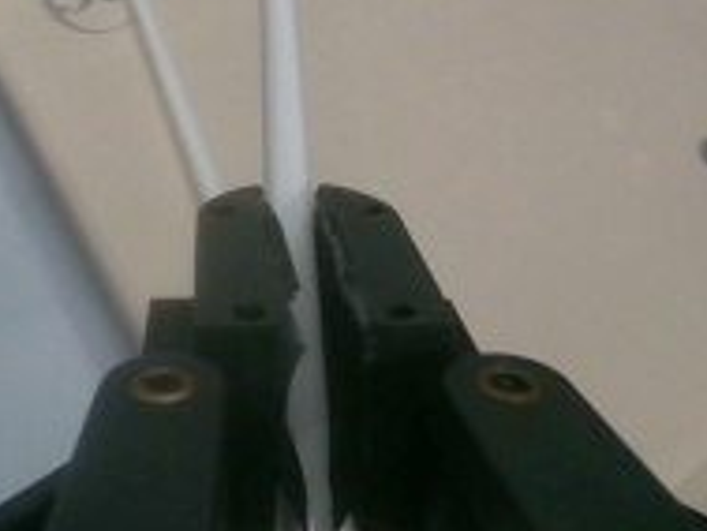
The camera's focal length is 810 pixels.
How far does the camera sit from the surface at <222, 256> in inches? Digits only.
3.5
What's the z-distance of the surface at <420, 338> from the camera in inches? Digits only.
3.1
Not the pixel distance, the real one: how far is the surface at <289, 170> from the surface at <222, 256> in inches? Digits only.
1.0
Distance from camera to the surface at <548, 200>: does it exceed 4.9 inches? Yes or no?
yes
